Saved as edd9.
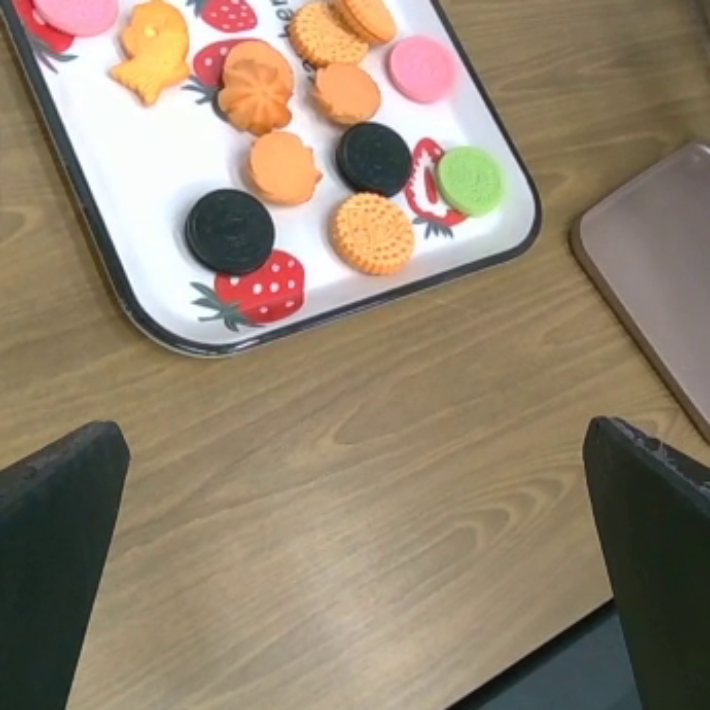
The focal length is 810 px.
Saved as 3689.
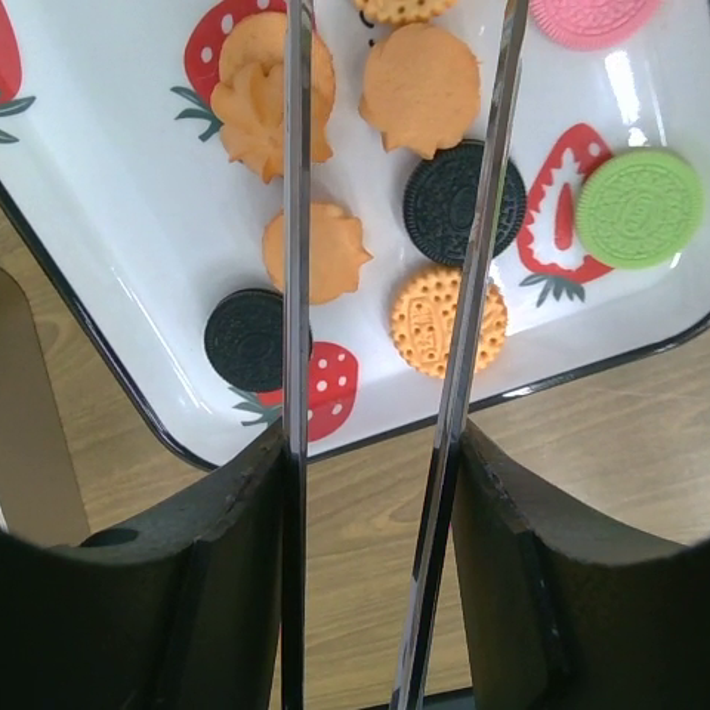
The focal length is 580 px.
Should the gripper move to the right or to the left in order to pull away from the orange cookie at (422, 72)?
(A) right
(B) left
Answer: (B)
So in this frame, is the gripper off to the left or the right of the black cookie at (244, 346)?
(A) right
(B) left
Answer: (A)
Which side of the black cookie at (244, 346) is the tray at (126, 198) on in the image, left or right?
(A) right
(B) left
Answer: (B)
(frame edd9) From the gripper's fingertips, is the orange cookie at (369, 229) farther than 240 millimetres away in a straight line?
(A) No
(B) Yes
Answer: (B)
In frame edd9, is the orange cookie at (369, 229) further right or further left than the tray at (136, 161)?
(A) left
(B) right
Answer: (B)
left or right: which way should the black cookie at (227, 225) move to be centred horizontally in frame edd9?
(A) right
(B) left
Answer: (A)
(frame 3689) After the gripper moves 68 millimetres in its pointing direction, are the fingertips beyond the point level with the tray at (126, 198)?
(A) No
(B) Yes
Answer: (A)
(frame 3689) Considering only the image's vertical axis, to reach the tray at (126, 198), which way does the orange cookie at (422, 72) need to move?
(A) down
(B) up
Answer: (A)
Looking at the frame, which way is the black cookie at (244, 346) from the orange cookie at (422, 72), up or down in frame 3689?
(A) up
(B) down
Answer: (B)
